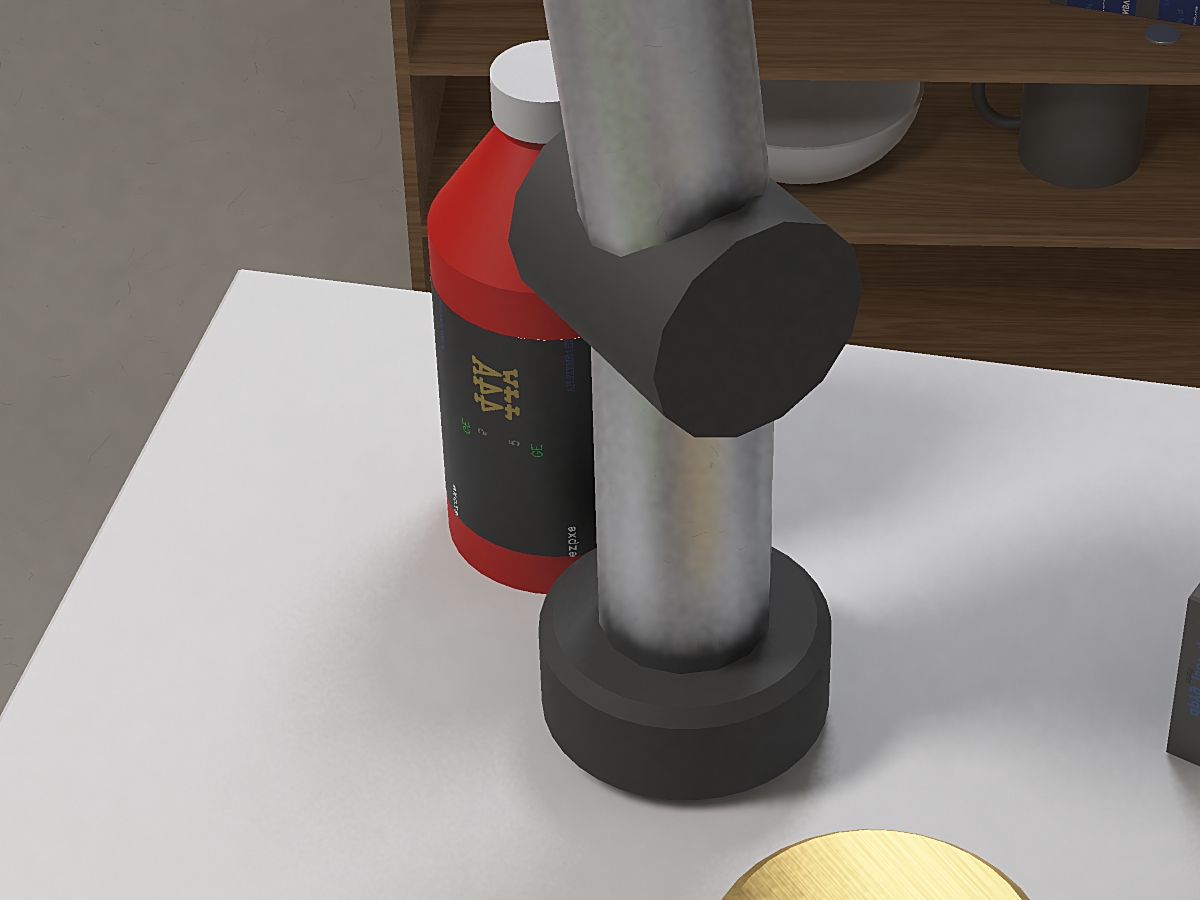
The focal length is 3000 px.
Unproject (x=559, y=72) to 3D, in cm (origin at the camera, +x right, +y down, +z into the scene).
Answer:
(-0.9, -8.6, 68.7)

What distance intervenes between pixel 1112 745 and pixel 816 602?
0.296 feet

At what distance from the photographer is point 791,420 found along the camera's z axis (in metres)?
0.928

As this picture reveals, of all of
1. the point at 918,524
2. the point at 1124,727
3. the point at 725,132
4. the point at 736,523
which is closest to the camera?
the point at 725,132

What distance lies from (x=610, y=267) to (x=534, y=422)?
12.5 centimetres

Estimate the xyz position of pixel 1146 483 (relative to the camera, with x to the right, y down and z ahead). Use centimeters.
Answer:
(16.4, 1.0, 90.2)

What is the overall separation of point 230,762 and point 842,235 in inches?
51.68

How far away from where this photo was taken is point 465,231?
80.7 centimetres

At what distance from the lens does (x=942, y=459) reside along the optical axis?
91.2cm

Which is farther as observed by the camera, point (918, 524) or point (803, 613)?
point (918, 524)

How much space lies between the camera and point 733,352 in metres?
0.713

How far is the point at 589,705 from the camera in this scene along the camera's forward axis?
79.2 cm

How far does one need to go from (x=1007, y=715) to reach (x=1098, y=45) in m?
1.251

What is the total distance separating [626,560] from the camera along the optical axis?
30.56 inches

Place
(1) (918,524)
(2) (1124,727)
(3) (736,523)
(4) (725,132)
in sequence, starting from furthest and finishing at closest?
(1) (918,524), (2) (1124,727), (3) (736,523), (4) (725,132)

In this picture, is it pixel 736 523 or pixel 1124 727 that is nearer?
pixel 736 523

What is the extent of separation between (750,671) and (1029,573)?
11.8cm

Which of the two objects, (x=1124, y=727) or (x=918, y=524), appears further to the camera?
(x=918, y=524)

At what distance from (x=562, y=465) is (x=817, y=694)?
0.098m

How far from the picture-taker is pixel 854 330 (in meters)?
2.216

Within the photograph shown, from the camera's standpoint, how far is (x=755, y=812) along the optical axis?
0.803 meters

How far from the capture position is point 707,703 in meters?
0.785

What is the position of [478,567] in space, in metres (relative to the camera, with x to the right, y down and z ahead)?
(-0.036, 0.034, 0.877)
